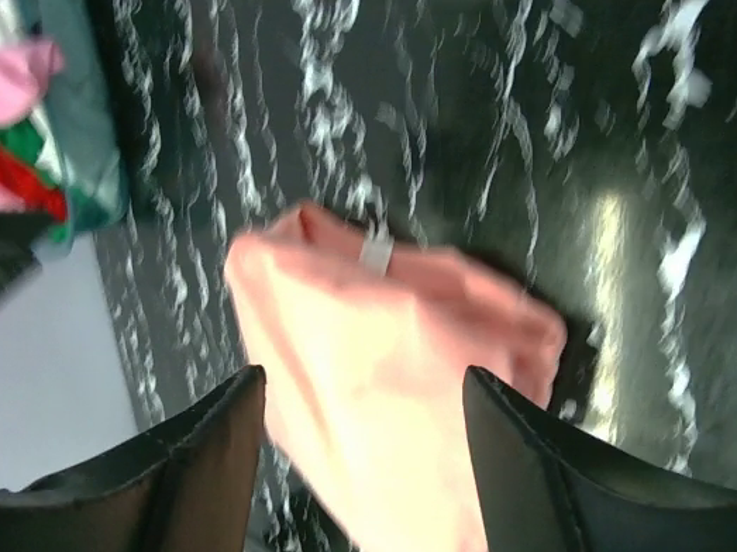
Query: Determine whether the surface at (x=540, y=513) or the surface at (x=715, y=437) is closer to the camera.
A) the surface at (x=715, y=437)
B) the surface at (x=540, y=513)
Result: B
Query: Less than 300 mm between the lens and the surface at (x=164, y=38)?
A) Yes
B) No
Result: B
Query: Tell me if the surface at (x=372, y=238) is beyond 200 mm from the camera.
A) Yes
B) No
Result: A
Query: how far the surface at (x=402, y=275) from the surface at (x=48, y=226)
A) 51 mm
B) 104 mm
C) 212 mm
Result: C
